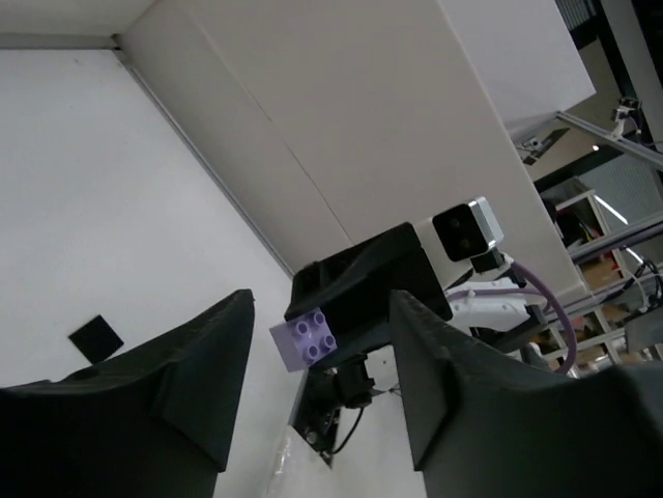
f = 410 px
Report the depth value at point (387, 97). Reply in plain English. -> Approximately 0.813 metres.
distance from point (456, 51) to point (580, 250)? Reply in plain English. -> Somewhere around 0.609 metres.
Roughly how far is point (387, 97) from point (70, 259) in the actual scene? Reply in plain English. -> They're about 0.626 metres apart.
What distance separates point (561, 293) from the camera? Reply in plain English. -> 0.962 metres from the camera.
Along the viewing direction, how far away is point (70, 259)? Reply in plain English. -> 0.495 metres or so.
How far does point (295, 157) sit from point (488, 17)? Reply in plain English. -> Approximately 1.401 metres.
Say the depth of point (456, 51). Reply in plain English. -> About 0.770 metres.
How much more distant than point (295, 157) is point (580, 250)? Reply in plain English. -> 0.146 metres more distance.
